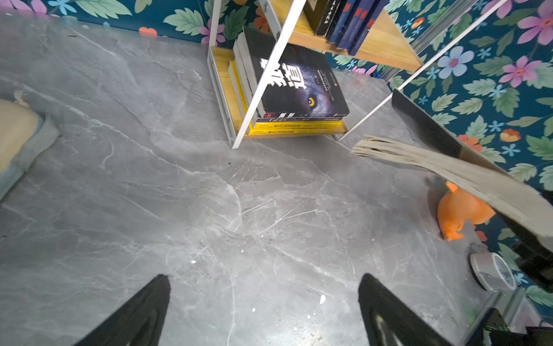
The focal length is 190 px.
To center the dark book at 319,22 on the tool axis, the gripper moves 5.7 cm to the right and 12.9 cm up.
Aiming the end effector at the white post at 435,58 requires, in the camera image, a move up.
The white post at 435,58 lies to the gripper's right.
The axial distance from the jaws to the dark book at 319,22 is 17.2 cm.
